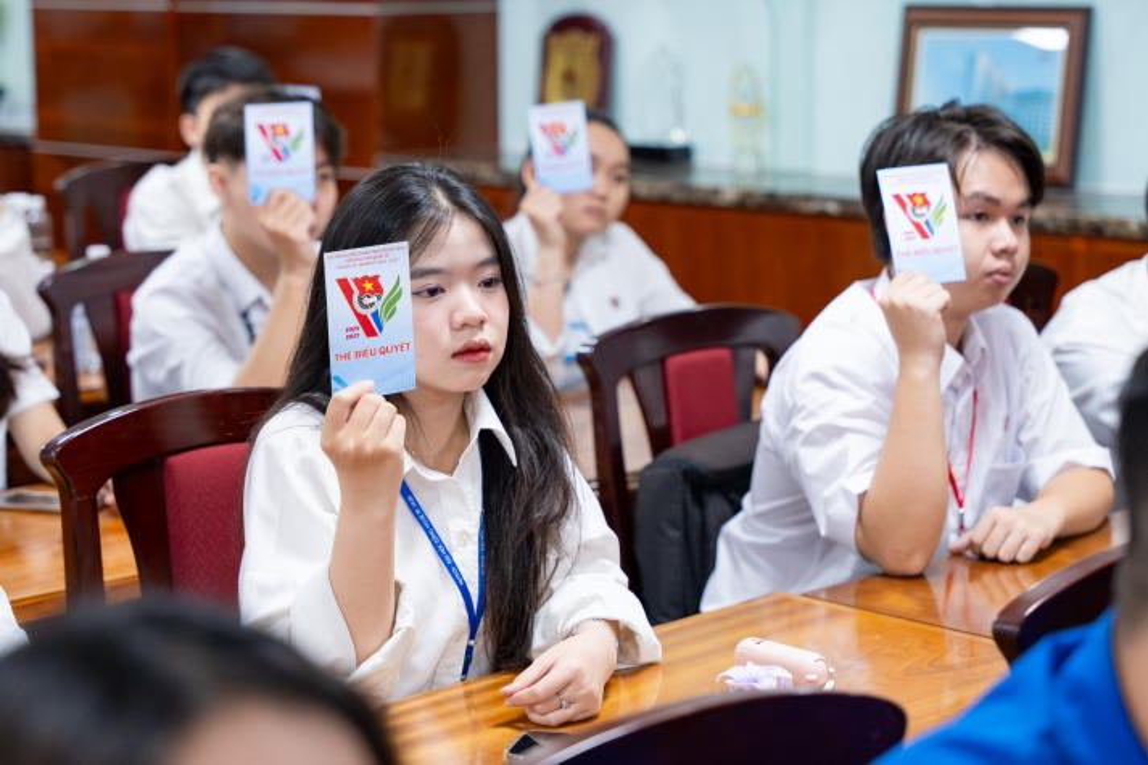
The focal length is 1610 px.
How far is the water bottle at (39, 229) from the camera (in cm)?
488.3
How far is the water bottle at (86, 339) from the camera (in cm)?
354.9
